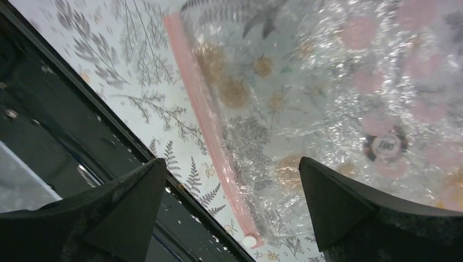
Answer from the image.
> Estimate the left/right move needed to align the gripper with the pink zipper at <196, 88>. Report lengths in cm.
left 3.8
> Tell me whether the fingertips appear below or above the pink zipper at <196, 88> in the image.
below
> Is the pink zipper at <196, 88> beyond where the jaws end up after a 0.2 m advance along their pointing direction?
nope
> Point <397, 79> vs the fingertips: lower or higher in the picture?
higher
